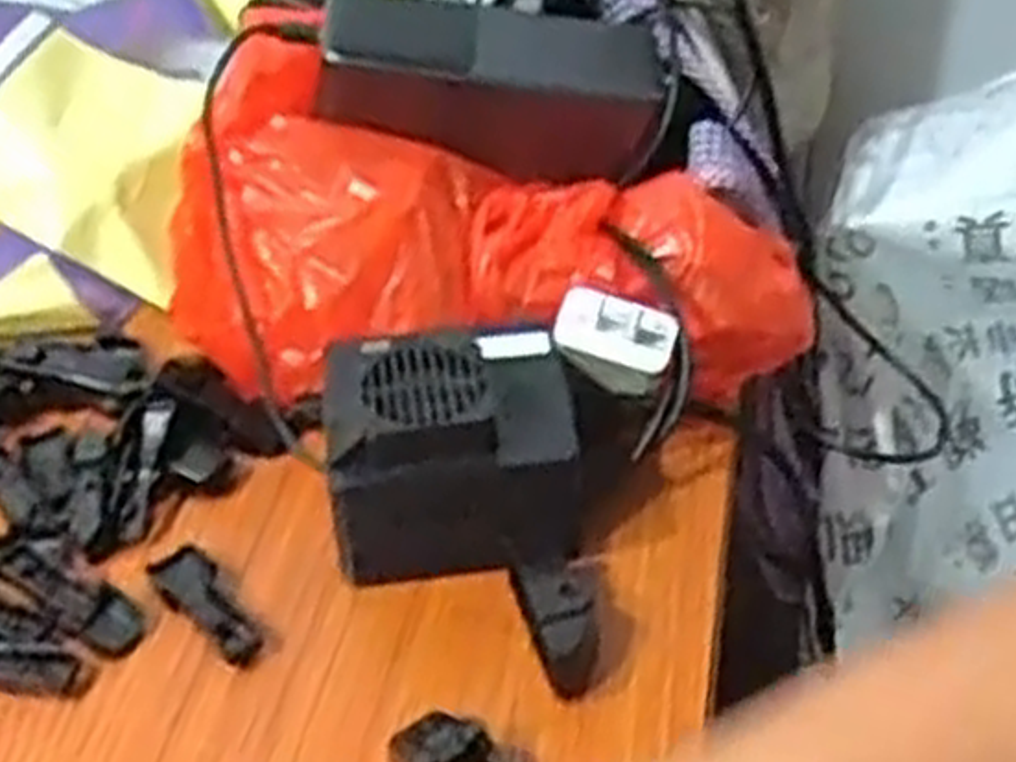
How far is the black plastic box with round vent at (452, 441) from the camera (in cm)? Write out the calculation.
Edge pixels: (325, 460), (583, 460)
Real size ≈ 8.2 cm
Size in pixels = 583 − 325 = 258 px
Focal length ≈ 1440 px
Depth = focal length × real size ÷ size in pixels = 1440 × 8.2 ÷ 258 = 45.8 cm
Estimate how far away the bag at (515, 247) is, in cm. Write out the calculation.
Edge pixels: (188, 136), (809, 349)
Real size ≈ 23.0 cm
Size in pixels = √((809 − 188)² + (349 − 136)²) = 657 px
Depth = focal length × real size ÷ size in pixels = 1440 × 23.0 ÷ 657 = 50.4 cm
